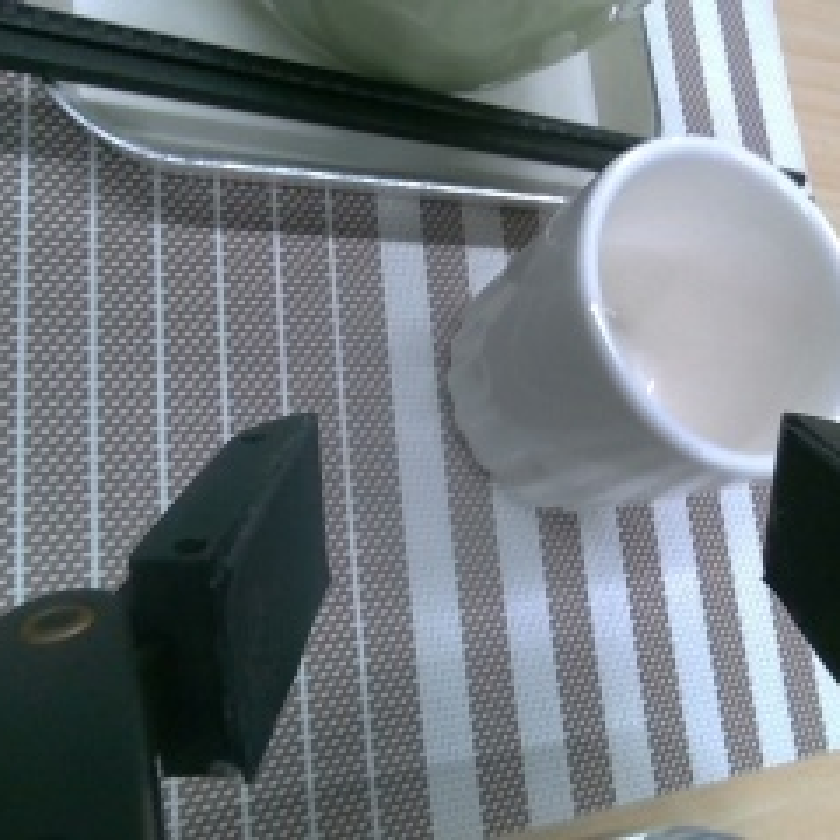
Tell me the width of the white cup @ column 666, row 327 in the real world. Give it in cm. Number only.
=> 5.5
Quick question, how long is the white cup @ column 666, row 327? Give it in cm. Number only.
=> 8.6
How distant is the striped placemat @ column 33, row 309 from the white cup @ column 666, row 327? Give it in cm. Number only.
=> 14.0
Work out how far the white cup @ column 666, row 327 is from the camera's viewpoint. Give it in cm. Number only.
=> 18.5
